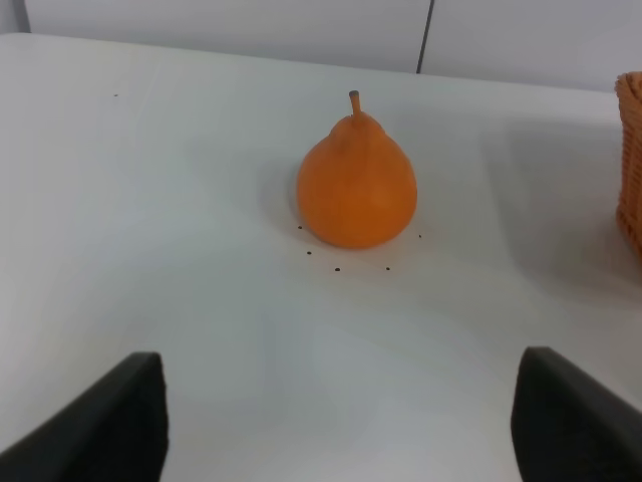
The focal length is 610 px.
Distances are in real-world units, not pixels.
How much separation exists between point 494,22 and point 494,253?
29.2 cm

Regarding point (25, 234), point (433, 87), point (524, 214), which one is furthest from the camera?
point (433, 87)

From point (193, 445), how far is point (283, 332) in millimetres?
84

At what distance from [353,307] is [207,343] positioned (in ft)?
0.30

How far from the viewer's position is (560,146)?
541mm

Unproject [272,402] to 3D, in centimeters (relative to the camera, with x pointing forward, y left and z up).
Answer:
(32.0, 2.9, -8.2)

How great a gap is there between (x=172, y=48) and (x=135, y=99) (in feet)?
0.33

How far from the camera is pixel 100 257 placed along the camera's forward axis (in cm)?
38.5

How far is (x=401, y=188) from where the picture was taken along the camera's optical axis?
15.37 inches

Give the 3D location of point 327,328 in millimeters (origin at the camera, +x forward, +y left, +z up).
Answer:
(360, 0, -50)

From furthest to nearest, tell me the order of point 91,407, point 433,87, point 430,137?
point 433,87, point 430,137, point 91,407

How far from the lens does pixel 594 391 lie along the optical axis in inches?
3.94

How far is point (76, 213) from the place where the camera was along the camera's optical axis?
16.25 inches

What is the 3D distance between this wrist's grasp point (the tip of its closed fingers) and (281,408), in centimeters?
20.4

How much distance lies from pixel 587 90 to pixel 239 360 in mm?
481

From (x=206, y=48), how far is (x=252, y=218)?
283mm

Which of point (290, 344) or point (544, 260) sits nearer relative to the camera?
point (290, 344)

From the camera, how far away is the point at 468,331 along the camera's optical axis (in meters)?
0.37

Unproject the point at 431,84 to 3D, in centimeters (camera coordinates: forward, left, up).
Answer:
(60.2, -10.3, 15.8)

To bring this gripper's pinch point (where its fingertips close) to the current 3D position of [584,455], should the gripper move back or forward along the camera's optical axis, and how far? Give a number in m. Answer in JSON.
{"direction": "back", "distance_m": 0.036}

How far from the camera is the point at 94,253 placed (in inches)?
15.21

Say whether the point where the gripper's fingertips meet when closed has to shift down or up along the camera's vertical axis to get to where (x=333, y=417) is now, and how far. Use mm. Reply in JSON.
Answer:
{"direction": "down", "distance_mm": 59}

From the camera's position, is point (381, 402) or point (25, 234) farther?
point (25, 234)

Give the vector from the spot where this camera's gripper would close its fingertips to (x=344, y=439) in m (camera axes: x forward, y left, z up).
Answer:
(0.185, -0.005, -0.068)

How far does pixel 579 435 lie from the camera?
0.09m

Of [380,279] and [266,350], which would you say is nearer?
[266,350]

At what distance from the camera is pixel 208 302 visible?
0.37 metres
